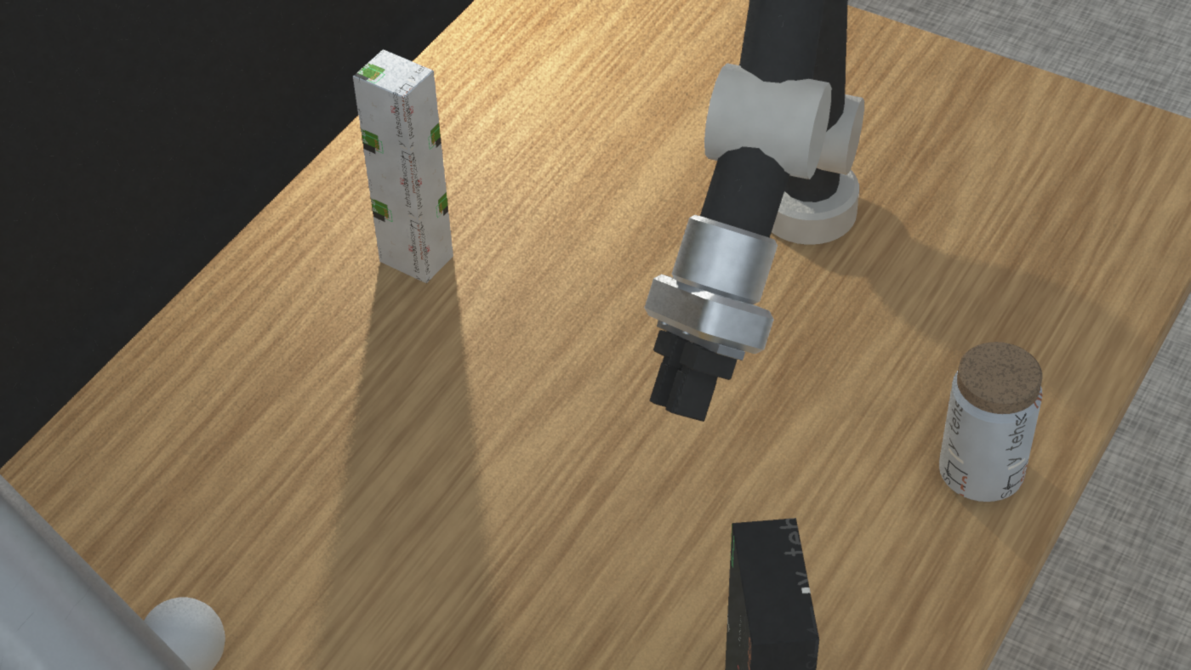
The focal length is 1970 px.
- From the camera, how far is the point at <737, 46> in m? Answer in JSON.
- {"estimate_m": 1.78}
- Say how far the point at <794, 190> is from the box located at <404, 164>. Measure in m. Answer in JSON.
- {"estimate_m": 0.32}
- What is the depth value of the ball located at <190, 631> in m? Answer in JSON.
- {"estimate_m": 1.29}
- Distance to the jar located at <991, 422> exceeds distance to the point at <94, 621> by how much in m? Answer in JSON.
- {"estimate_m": 0.80}
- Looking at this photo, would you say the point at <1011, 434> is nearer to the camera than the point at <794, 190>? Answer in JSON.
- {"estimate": true}
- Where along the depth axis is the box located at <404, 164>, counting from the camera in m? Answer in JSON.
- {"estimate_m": 1.49}
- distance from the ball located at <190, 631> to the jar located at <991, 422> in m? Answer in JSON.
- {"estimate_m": 0.56}
